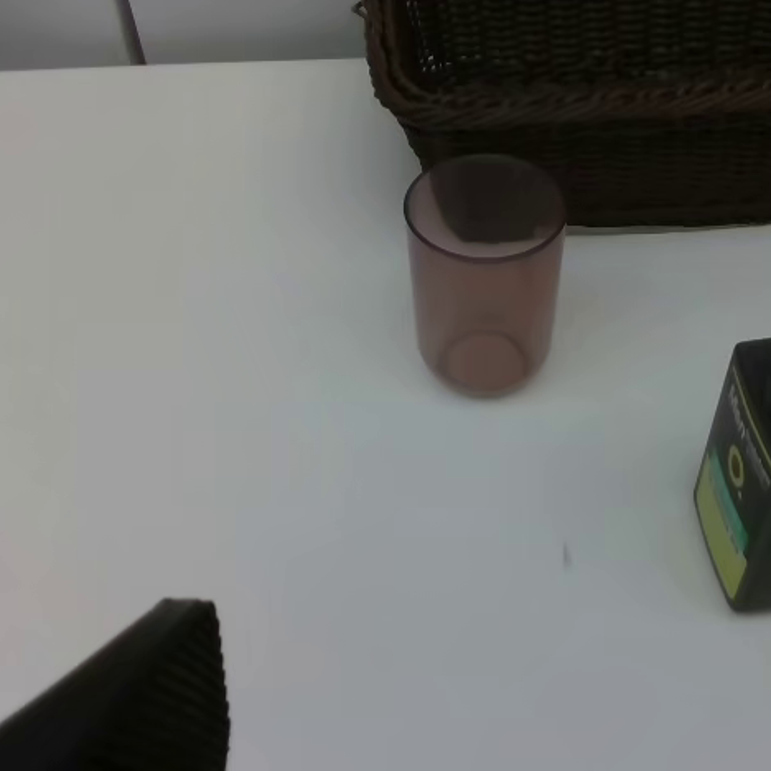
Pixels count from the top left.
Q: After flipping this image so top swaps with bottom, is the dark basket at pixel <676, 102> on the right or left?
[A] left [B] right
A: [B] right
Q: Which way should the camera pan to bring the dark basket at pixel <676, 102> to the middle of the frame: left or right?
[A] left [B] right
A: [B] right
